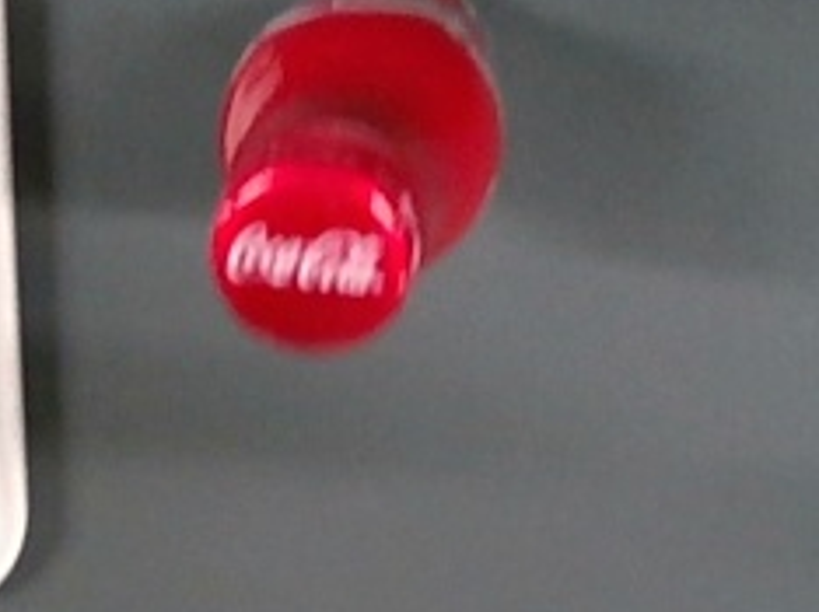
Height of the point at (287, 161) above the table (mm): 178
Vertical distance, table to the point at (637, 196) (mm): 0
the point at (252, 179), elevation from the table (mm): 179
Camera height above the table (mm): 349
